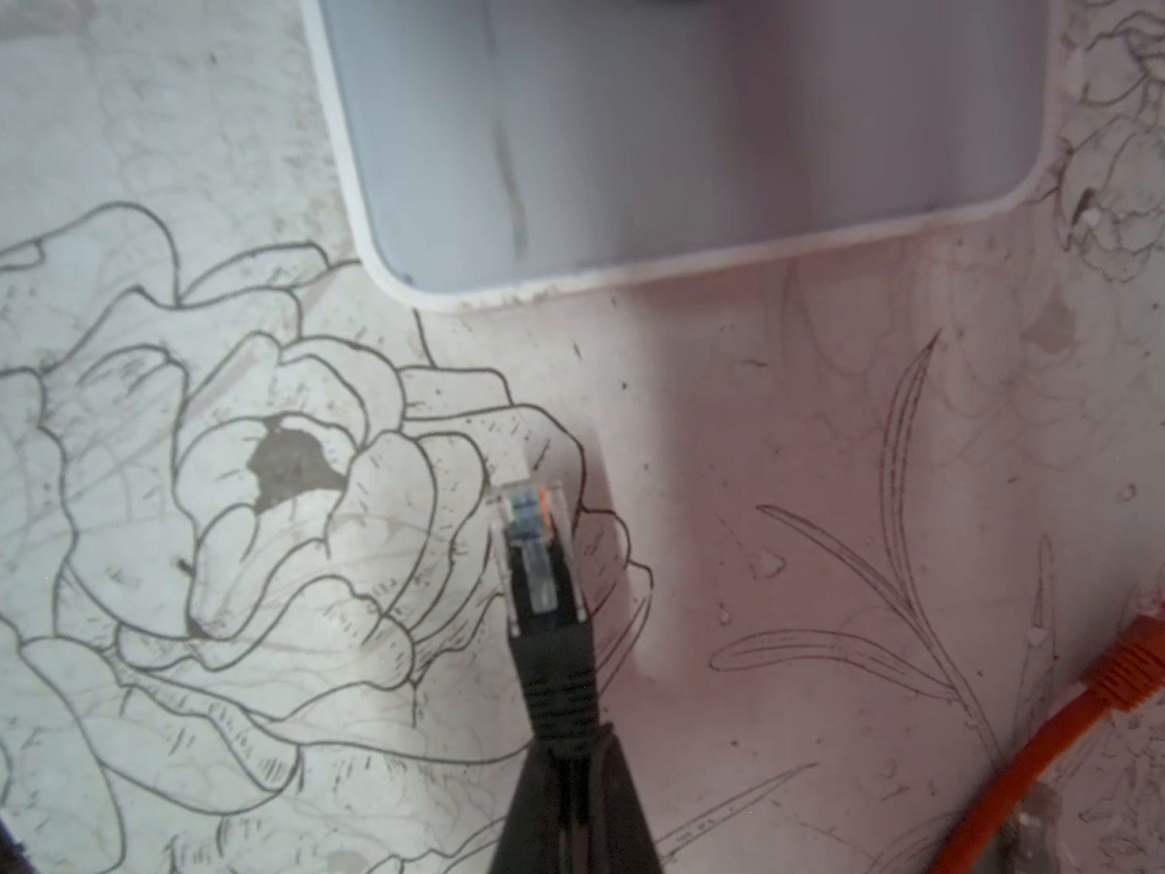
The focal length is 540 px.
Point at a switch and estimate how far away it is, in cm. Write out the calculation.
Location: (687, 149)
Endpoints: (335, 155), (1048, 155)
Span in pixels = 1048 - 335 = 713 px
Real span ≈ 13.1 cm
Depth = focal length × real span / span in pixels = 540 × 13.1 / 713 = 9.9 cm
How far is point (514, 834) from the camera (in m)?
0.071
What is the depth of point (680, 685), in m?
0.116
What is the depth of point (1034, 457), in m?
0.118
